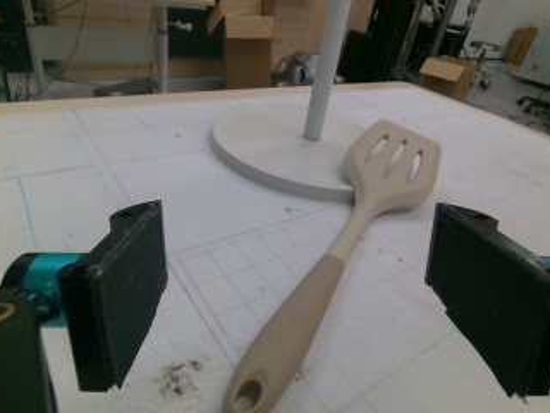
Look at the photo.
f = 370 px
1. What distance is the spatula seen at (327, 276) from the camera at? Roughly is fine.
About 225 millimeters.
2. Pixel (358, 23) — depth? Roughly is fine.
About 3249 millimeters.
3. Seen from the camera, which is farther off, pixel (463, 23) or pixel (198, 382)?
Pixel (463, 23).
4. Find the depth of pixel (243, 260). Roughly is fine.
About 235 millimeters.
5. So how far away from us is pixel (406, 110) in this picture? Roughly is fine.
About 582 millimeters.
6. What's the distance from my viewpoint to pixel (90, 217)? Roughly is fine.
About 246 millimeters.
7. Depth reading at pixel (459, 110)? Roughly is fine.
About 631 millimeters.
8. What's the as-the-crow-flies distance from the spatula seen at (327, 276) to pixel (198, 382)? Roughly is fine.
About 96 millimeters.
